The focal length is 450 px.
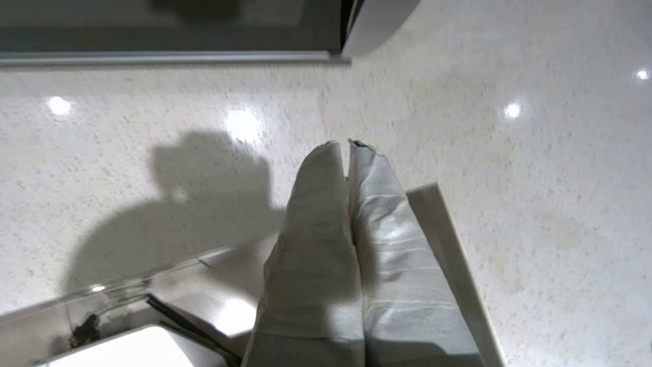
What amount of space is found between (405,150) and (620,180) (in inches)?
8.24

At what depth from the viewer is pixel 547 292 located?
391mm

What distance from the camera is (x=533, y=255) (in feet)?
1.296

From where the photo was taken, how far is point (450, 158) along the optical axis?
39.5 centimetres

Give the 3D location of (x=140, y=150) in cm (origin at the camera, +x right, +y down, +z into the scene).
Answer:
(-14.4, -2.6, 34.1)

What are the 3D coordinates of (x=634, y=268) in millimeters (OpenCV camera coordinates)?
(273, 76, 411)

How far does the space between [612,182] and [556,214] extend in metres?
0.068

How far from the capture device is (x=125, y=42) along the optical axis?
1.118 ft

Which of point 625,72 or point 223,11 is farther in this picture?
point 625,72

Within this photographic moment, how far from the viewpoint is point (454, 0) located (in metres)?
0.427

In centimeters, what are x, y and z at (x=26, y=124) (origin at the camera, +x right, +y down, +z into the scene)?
(-22.8, -4.5, 32.7)

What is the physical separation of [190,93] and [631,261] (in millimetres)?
410

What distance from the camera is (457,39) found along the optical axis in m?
0.419

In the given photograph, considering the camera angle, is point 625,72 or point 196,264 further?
point 625,72

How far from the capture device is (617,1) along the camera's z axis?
0.464 metres

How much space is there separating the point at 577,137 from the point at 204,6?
0.349m

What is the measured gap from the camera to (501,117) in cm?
41.3

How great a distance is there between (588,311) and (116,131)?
419 mm

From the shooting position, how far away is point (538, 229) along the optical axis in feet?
1.313

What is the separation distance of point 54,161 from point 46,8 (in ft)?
0.360

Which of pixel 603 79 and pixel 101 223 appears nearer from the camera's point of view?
pixel 101 223
